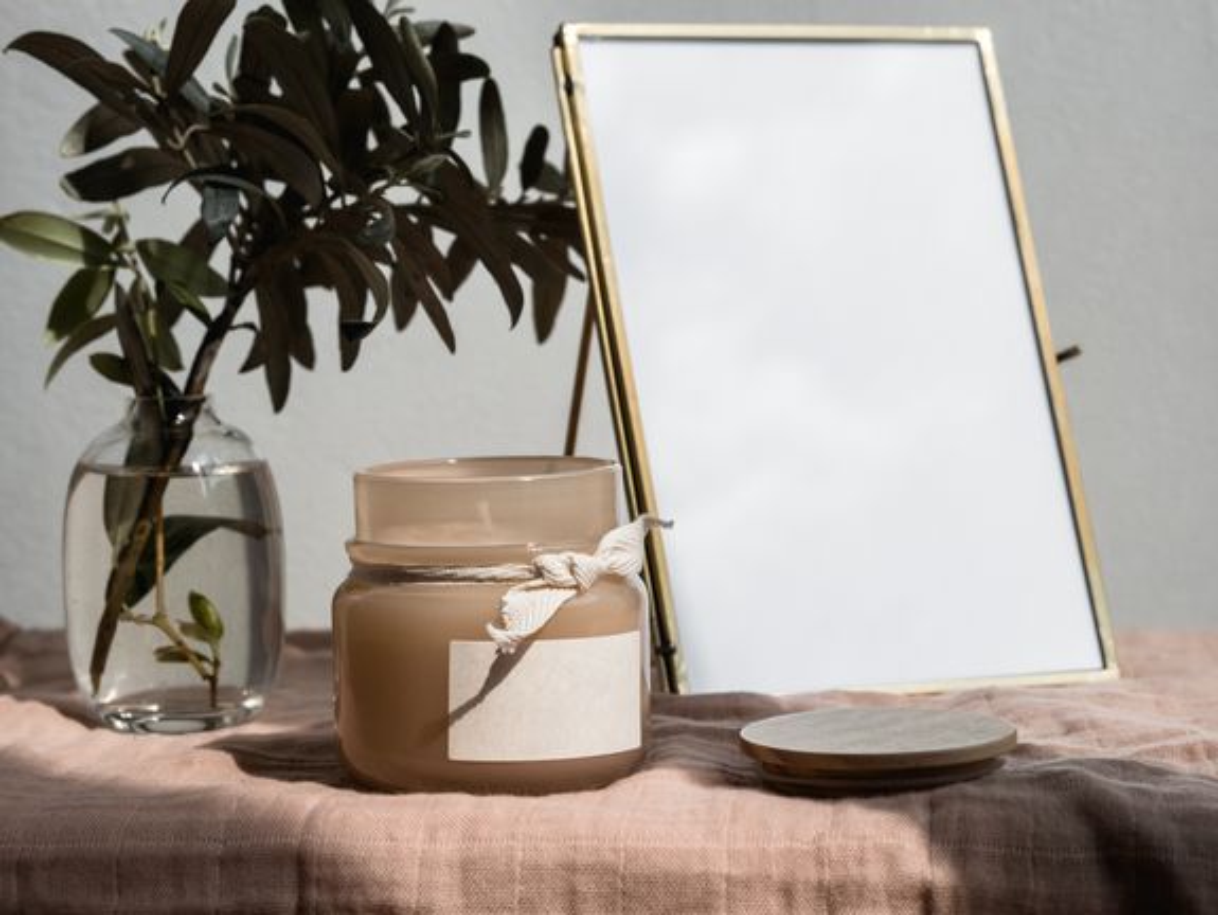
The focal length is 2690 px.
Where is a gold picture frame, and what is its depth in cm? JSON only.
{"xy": [623, 354], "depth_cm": 95.6}
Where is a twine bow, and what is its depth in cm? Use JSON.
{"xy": [568, 581], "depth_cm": 77.0}
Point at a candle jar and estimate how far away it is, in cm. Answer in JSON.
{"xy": [452, 653], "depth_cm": 76.2}
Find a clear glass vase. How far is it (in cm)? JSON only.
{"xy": [174, 572], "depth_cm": 90.6}
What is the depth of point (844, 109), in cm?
101.9
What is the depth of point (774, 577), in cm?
96.3
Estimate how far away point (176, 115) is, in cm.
90.5
